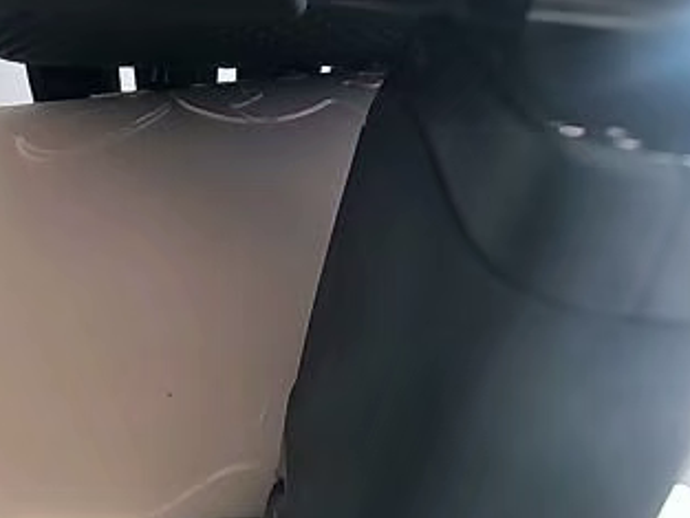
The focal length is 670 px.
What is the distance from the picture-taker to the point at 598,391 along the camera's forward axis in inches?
2.80

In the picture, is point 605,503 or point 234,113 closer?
point 605,503

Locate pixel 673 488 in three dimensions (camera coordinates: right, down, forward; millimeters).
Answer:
(33, 23, 79)

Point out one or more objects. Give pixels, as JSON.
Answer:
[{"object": "cup", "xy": [120, 322]}]

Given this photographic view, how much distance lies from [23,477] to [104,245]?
0.122ft

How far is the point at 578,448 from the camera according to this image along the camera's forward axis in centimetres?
7.3

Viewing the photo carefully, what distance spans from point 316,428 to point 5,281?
4.7 cm

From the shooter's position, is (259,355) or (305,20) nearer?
(305,20)

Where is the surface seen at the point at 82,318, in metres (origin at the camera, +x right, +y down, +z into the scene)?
(-0.037, 0.009, 0.092)

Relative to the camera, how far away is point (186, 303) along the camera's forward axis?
0.308 feet

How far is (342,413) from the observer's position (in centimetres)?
8.2

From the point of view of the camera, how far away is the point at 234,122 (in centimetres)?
9.6

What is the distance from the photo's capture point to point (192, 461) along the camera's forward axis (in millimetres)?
97

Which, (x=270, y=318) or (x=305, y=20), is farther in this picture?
(x=270, y=318)

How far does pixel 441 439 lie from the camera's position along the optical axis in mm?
74

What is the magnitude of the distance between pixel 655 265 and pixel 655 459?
0.02m

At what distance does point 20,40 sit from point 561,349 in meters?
0.07

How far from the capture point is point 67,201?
0.09 meters
